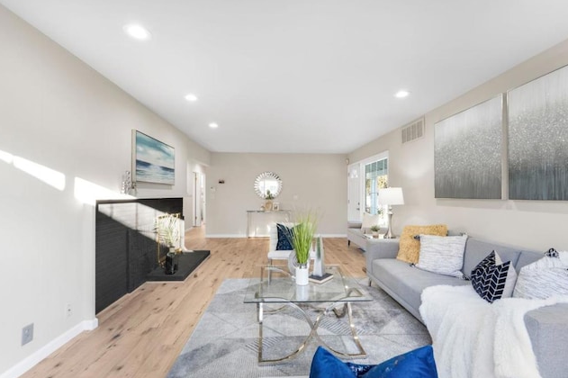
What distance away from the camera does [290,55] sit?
7.36ft

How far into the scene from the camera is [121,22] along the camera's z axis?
182 centimetres

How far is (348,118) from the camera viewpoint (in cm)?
409

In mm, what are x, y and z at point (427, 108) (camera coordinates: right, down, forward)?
(1931, -1086, 3601)

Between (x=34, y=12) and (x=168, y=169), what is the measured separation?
2.75 m

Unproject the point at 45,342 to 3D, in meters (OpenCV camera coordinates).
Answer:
(-1.82, 1.17, 2.01)

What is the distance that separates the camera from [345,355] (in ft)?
6.64

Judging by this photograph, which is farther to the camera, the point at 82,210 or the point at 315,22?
the point at 82,210

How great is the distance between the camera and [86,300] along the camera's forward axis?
95.3 inches

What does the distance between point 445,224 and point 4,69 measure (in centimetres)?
436

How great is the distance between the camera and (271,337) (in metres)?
2.28

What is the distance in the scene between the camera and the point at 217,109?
366cm

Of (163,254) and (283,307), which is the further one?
(163,254)

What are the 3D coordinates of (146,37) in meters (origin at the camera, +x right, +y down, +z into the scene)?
(-1.03, -1.13, 1.98)

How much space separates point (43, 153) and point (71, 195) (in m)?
0.43

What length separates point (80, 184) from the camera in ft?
7.90

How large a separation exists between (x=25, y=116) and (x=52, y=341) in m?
1.72

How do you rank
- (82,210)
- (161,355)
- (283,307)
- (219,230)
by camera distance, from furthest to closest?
1. (219,230)
2. (283,307)
3. (82,210)
4. (161,355)

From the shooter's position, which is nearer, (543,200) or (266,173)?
(543,200)

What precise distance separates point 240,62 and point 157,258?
315cm

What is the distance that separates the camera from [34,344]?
1.92 m

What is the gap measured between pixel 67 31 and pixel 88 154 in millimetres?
1030

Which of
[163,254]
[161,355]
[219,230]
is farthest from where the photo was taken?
[219,230]
